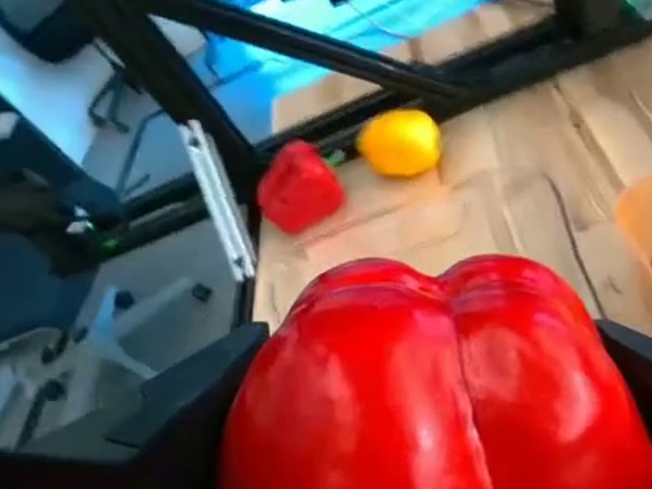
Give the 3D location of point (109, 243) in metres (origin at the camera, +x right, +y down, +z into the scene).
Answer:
(-0.250, 0.000, 0.643)

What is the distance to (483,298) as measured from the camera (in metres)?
0.079

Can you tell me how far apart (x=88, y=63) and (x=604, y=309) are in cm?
382.9

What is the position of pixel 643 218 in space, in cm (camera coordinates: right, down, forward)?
(17.7, -1.5, 27.1)

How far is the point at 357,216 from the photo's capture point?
474 millimetres

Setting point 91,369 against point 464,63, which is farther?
point 91,369

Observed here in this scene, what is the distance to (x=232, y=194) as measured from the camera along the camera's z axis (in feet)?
1.696

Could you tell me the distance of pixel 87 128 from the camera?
352.3 centimetres

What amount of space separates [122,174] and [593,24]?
3.001 metres

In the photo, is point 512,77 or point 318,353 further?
point 512,77

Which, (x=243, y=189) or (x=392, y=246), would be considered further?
(x=243, y=189)

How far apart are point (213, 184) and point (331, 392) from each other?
0.460 m

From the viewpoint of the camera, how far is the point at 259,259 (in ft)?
1.666

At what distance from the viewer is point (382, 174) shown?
19.41 inches

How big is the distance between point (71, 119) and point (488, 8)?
3380 millimetres

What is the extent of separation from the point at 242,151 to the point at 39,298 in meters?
1.000

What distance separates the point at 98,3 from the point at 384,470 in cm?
46.3

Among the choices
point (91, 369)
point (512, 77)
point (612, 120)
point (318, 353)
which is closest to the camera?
point (318, 353)

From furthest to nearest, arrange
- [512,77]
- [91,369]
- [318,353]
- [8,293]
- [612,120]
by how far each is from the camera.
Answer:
[91,369] > [8,293] > [512,77] > [612,120] > [318,353]

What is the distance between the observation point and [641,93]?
15.62 inches

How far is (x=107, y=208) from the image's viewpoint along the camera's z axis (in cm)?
66.9

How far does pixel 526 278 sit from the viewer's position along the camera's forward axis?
0.089 meters

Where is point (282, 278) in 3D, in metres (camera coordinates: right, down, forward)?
(-0.037, 0.031, 0.474)
